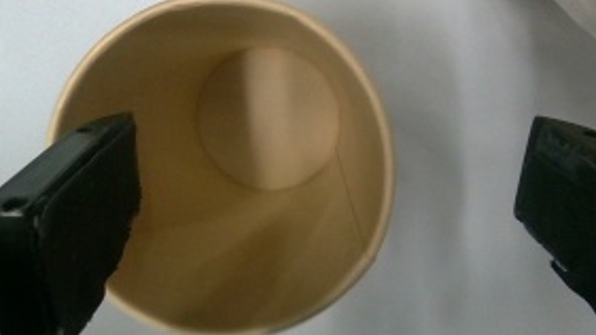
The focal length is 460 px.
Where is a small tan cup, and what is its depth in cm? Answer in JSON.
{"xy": [242, 87], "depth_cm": 17.2}
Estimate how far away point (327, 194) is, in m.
0.140
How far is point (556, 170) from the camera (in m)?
0.077
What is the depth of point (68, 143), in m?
0.077
